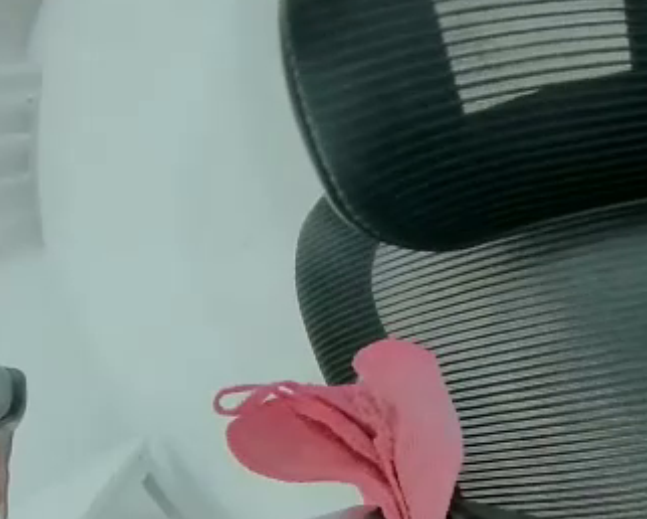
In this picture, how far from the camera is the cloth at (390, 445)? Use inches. 3
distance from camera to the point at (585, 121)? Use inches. 3
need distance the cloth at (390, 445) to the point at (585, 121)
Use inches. 5
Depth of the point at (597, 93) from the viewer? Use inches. 3
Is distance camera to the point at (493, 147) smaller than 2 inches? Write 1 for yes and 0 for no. 0
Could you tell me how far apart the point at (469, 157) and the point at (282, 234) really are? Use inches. 10
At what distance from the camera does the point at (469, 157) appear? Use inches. 3
